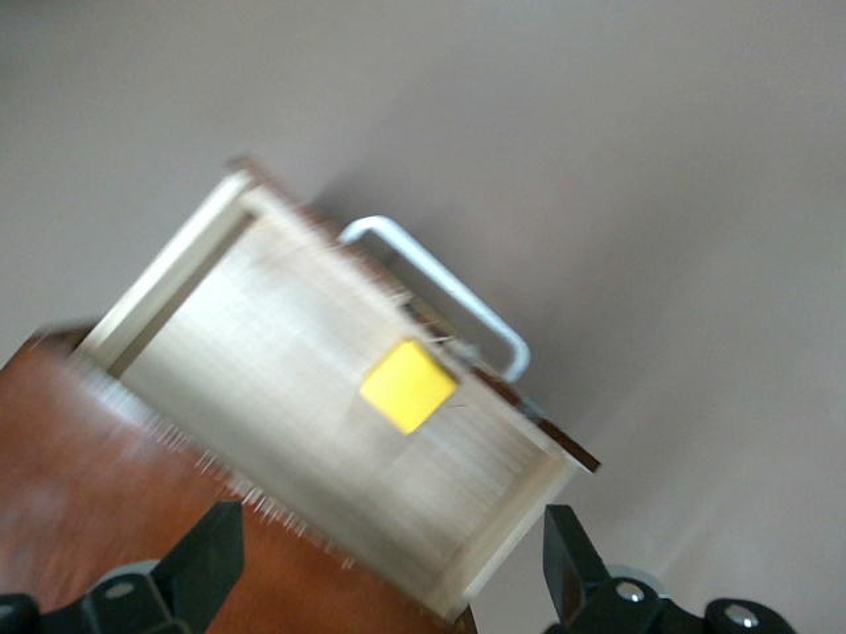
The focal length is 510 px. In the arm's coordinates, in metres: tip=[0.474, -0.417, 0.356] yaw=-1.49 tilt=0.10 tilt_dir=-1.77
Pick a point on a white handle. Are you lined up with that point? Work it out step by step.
White handle: at (394, 238)
Where the gripper would land: (386, 377)
Error right in the picture ≈ 0.010 m
Error up in the picture ≈ 0.102 m
Picture right, in the arm's axes = (cos(yaw), sin(yaw)) = (cos(-1.49), sin(-1.49)) = (0.081, -0.997)
Picture up, in the arm's axes = (-sin(yaw), cos(yaw)) = (0.997, 0.081)
Move = error right × picture right + error up × picture up = 0.010 × (0.081, -0.997) + 0.102 × (0.997, 0.081) = (0.103, -0.002) m
New position = tip + move = (0.474, -0.417) + (0.103, -0.002) = (0.577, -0.419) m
Length of the move = √(0.103² + (-0.002)²) = 0.103 m
Lined up (within 0.02 m)? 0.103 ≥ 0.02, so no
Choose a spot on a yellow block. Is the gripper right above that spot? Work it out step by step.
Yellow block: at (406, 386)
Where the gripper would land: (386, 377)
Error right in the picture ≈ 0.014 m
Error up in the picture ≈ -0.007 m
Picture right, in the arm's axes = (cos(yaw), sin(yaw)) = (cos(-1.49), sin(-1.49)) = (0.081, -0.997)
Picture up, in the arm's axes = (-sin(yaw), cos(yaw)) = (0.997, 0.081)
Move = error right × picture right + error up × picture up = 0.014 × (0.081, -0.997) + (-0.007) × (0.997, 0.081) = (-0.006, -0.015) m
New position = tip + move = (0.474, -0.417) + (-0.006, -0.015) = (0.468, -0.432) m
Length of the move = √((-0.006)² + (-0.015)²) = 0.016 m
Lined up (within 0.02 m)? 0.016 < 0.02, so yes
